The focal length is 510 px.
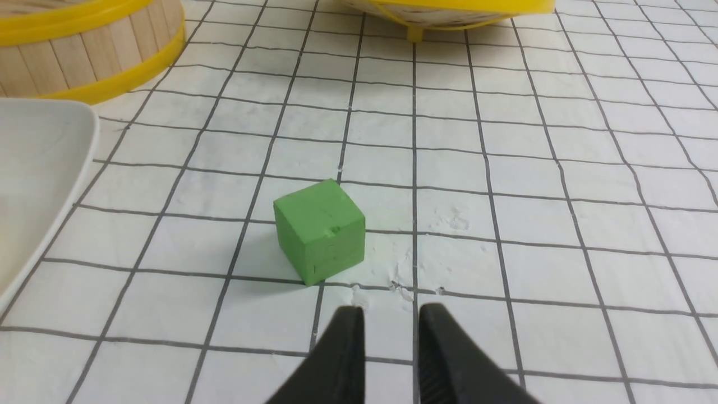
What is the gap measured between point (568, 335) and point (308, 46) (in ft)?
1.039

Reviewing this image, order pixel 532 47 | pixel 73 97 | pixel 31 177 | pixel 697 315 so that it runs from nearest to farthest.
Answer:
pixel 697 315 < pixel 31 177 < pixel 73 97 < pixel 532 47

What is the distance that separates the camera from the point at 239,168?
1.058 feet

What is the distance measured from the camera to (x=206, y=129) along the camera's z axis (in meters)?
0.350

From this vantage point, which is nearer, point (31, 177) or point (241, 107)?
point (31, 177)

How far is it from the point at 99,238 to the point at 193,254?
0.172ft

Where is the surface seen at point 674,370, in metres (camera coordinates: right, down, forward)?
(0.141, 0.074, 0.236)

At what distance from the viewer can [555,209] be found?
0.309 metres

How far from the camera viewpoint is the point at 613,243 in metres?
0.291

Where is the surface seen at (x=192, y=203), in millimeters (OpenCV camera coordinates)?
(-103, -5, 298)

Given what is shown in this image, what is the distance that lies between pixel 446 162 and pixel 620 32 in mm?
277

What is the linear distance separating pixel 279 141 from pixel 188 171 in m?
0.063

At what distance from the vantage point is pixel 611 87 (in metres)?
0.414

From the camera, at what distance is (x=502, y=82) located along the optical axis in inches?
16.23

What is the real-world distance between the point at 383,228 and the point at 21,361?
0.183m

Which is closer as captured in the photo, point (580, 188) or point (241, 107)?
point (580, 188)

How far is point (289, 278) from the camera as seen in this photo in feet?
0.864

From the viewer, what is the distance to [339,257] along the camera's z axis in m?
0.256

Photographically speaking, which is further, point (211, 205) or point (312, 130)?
point (312, 130)

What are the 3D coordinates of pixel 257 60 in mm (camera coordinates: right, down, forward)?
(-93, -124, 420)

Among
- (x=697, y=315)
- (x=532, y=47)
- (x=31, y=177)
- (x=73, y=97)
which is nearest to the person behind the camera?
(x=697, y=315)

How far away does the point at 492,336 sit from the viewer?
24.5 centimetres

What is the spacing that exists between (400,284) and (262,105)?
18.6 centimetres
